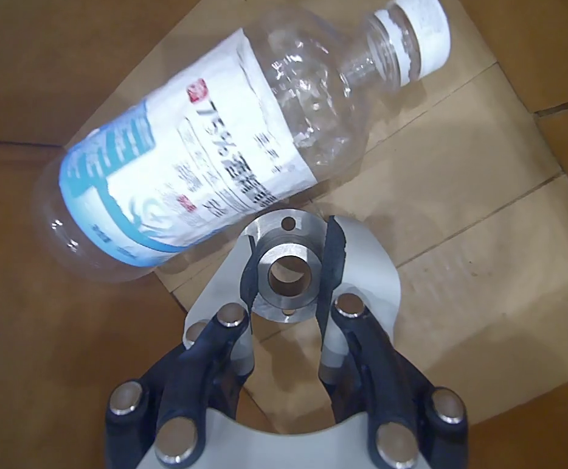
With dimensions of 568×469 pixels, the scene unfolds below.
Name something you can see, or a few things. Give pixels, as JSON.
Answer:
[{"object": "clear plastic bottle", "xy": [202, 164]}]

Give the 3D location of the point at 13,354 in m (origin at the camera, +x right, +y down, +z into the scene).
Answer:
(-0.099, 0.044, 0.102)

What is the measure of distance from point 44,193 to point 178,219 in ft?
0.20

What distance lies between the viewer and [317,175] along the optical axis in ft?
0.34

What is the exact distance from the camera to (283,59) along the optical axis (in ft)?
0.30

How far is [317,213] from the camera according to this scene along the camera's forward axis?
15.8 cm

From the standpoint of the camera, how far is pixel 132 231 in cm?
10.9

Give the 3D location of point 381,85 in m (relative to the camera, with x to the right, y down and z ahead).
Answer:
(0.037, -0.057, 0.111)

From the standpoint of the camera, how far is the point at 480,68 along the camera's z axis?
0.13m

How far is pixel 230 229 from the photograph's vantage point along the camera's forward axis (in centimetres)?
16.8

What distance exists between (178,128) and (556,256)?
0.18 meters

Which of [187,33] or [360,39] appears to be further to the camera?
[187,33]

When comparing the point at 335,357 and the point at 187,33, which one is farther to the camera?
the point at 187,33

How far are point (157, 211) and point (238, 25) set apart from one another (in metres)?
0.11

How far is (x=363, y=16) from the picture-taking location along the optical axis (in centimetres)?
13.4

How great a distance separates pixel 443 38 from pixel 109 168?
0.414ft

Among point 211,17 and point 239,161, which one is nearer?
point 239,161

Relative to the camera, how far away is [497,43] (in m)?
0.12
